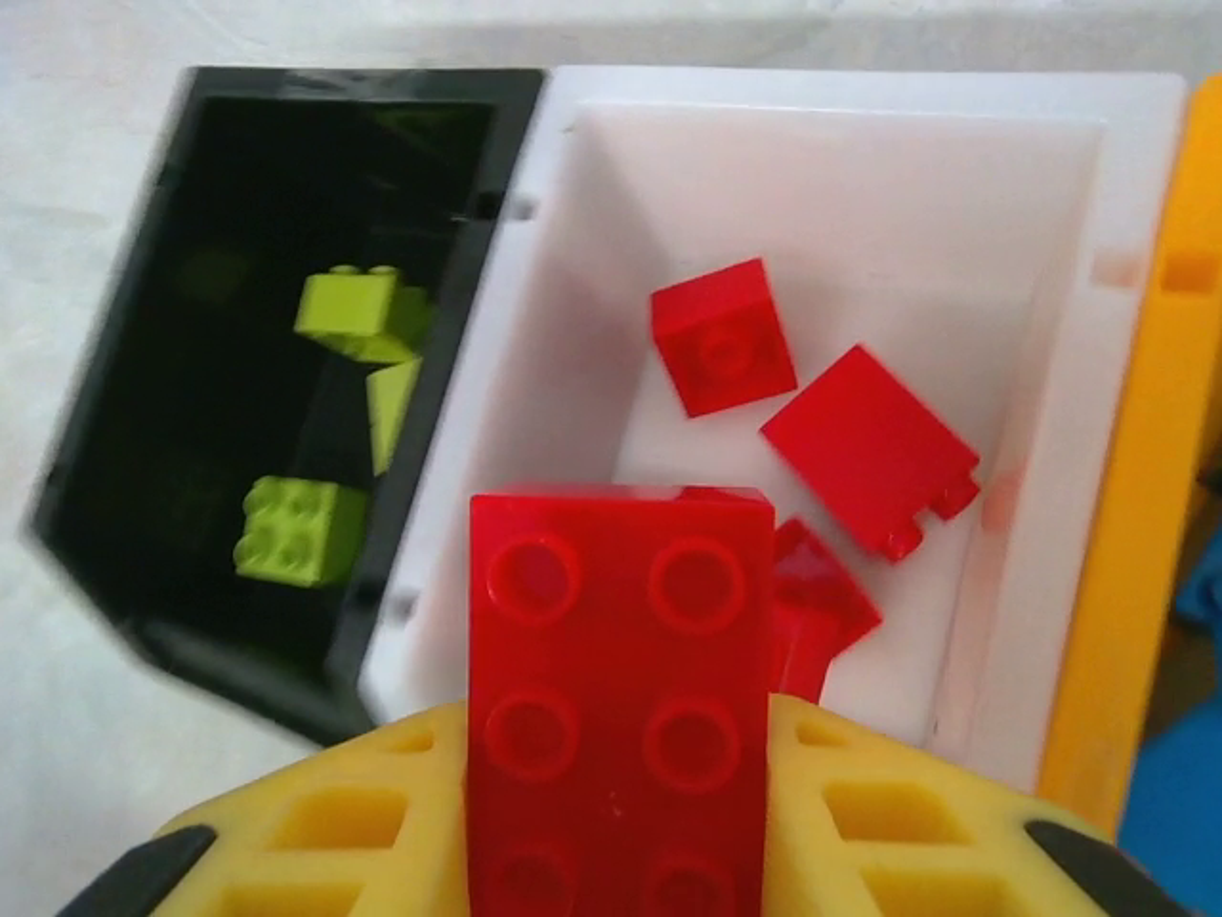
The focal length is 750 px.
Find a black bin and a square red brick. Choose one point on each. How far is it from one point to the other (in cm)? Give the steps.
Black bin: at (174, 402), depth ≈ 22.4 cm
Square red brick: at (718, 339), depth ≈ 19.0 cm
Gap across the image ≈ 15.9 cm
Depth gap = 22.4 - 19.0 = 3.4 cm
Straight-line distance = sqrt(gap across the image^2 + depth gap^2) = sqrt(15.9^2 + 3.4^2) = 16.3 cm
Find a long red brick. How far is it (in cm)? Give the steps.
Position in the image: (621, 650)
Edges: (468, 701), (765, 705)
Span in the image = sqrt((765 - 468)^2 + (705 - 701)^2) = 297 px
Actual span ≈ 2.8 cm
Distance from the camera = focal length * actual span / span in the image = 750 * 2.8 / 297 = 7.1 cm
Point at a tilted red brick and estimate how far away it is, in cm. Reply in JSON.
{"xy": [873, 449], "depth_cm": 17.0}
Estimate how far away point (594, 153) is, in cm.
17.0
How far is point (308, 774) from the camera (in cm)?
7.1
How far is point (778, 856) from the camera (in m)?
0.060
